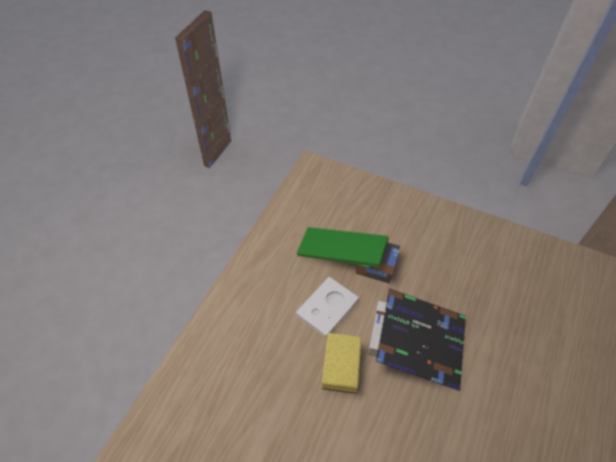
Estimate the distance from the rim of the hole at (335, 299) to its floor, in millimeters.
9 millimetres
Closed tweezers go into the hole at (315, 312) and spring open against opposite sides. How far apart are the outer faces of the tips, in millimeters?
15 millimetres
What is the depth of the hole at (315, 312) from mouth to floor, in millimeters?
7 millimetres
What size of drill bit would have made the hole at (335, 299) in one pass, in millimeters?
33 millimetres
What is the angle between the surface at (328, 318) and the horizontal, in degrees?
0°
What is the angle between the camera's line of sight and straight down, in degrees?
36°
